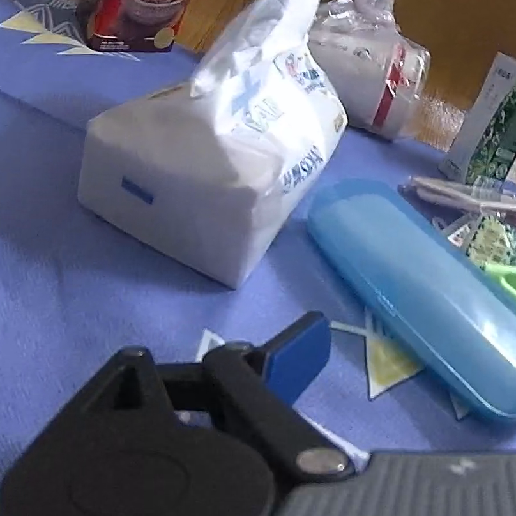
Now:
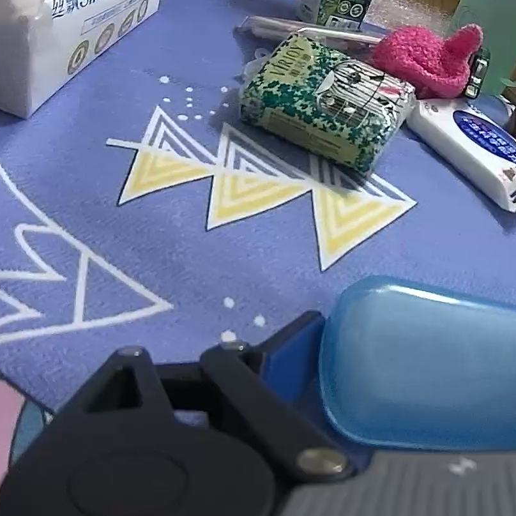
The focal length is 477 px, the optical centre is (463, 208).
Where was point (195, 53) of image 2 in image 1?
hidden
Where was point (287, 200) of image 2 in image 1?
hidden
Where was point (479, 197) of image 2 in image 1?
out of view
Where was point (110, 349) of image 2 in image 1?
out of view
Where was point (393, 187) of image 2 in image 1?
out of view
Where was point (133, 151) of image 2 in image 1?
[361, 336]
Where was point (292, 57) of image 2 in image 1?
[491, 242]
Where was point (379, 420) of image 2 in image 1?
out of view
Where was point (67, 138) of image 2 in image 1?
[289, 318]
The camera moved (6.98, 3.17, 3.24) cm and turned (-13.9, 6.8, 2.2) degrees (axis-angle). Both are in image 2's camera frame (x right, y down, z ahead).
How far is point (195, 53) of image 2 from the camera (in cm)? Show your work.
Match in image 1: hidden, so can't triangulate
Depth by eye ≈ 23.4 cm
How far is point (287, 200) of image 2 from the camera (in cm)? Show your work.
Match in image 1: hidden, so can't triangulate
Depth by eye ≈ 18.9 cm
